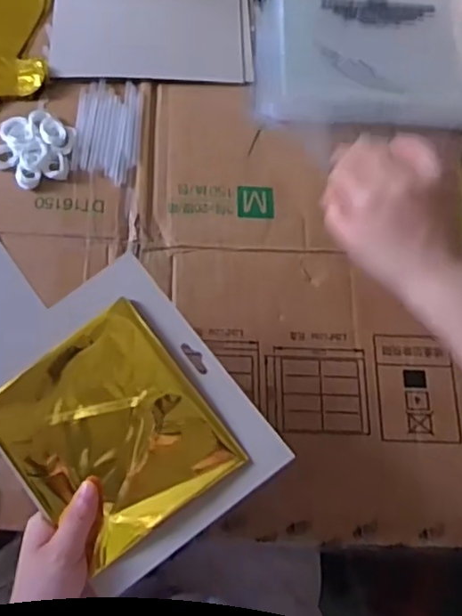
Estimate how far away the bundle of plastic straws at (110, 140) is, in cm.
60.1
